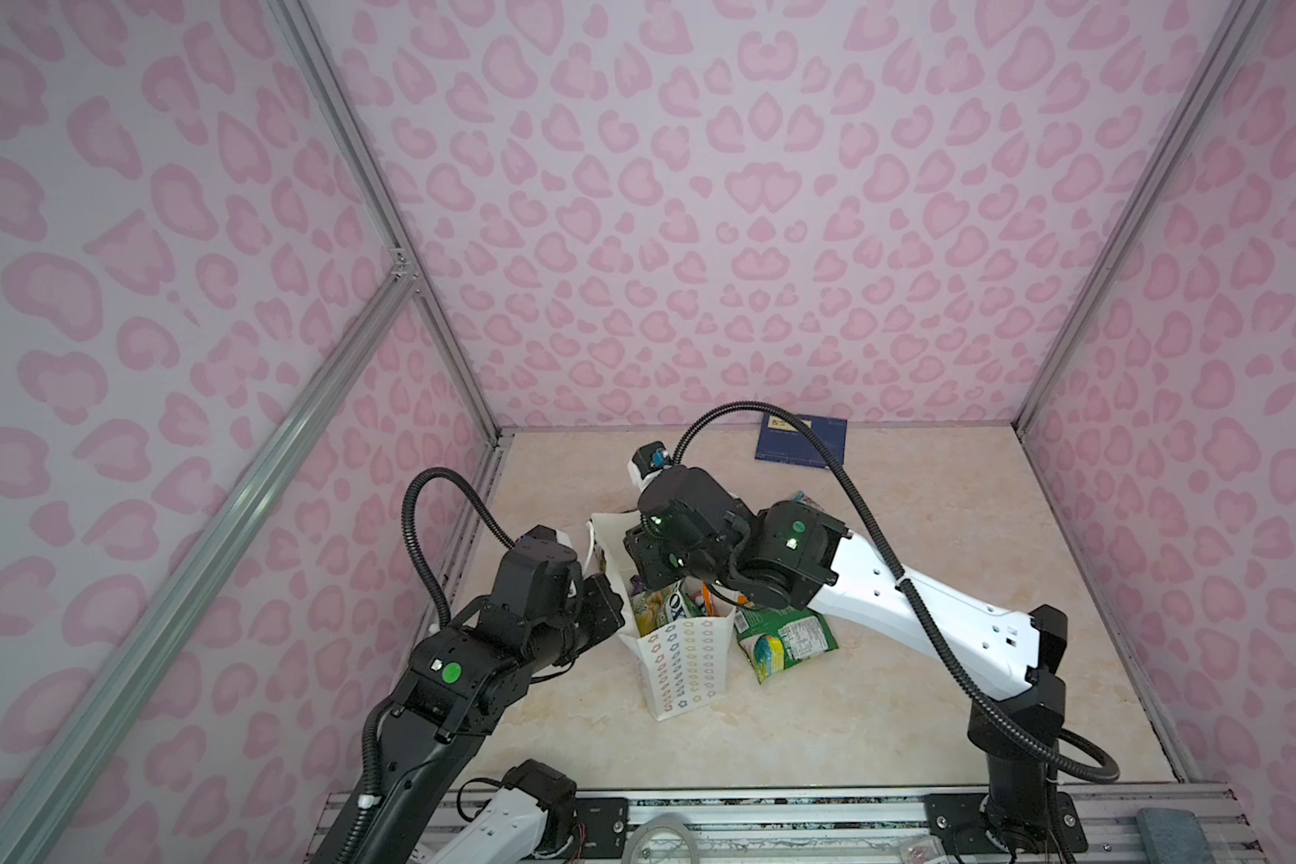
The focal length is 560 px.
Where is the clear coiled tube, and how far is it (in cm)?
(676, 824), 70.8 cm
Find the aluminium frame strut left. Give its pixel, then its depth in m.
(396, 280), 0.902 m
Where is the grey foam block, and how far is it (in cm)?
(1180, 856), 70.0 cm
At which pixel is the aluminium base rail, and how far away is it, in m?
(834, 840), 0.743 m
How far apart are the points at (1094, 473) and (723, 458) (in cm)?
71.2
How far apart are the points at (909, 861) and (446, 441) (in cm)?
104.0
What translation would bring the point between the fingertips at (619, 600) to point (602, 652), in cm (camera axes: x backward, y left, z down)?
6.8, 0.5, 4.4
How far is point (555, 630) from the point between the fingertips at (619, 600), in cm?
16.8
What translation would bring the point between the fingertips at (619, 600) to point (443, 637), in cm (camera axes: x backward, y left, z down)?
24.3, 9.8, -2.4
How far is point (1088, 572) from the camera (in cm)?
105.4
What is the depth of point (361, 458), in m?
0.854
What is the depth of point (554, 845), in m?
0.660
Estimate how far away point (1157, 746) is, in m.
0.824
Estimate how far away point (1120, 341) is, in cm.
97.0
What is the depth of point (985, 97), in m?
0.800
